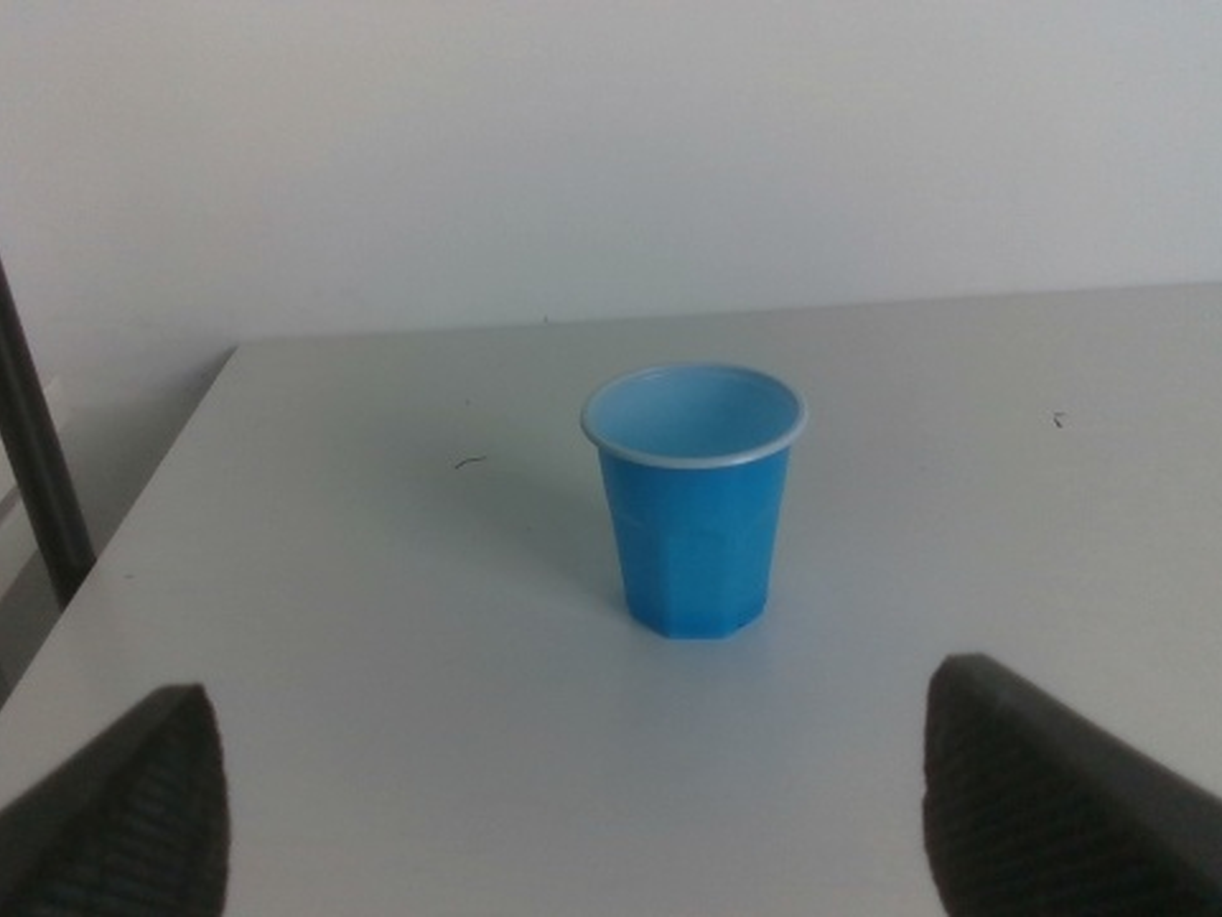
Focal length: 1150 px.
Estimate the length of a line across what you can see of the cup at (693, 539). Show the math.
Actual size ~ 9.4 cm
Endpoints: (693, 365), (693, 638)
Apparent size = 638 - 365 = 273 px
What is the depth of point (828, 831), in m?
0.313
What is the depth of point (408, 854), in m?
0.319
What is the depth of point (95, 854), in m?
0.088
